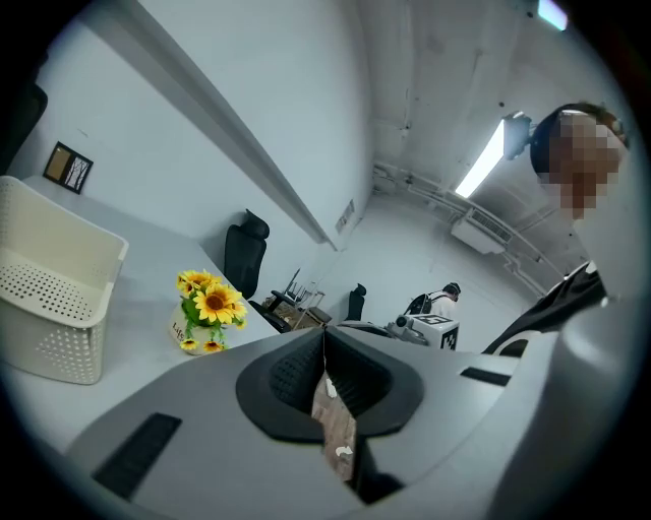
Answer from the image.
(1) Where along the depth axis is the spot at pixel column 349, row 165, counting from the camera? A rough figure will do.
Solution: 167 centimeters
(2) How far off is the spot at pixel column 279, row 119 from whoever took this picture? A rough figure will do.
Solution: 71 centimeters
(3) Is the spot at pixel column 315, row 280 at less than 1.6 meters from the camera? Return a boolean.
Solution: false
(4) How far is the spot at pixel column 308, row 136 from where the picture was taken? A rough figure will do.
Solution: 97 centimeters
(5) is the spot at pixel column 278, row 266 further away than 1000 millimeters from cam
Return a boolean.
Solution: true
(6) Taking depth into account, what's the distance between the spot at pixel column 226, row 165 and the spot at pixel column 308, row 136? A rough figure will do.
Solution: 63 centimeters
